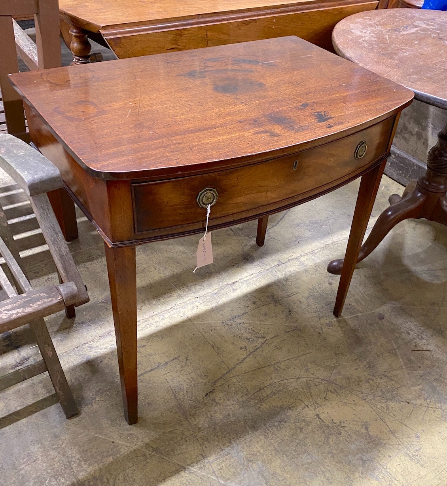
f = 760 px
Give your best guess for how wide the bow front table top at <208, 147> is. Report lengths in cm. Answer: 78.0 centimetres
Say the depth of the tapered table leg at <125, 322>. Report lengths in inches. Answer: 66.6 inches
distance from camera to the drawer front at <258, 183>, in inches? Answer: 63.7 inches
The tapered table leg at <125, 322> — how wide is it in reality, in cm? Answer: 4.5 centimetres
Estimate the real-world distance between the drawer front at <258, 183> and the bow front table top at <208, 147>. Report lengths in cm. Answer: 14.6 centimetres
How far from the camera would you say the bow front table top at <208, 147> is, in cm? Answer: 153.8 centimetres
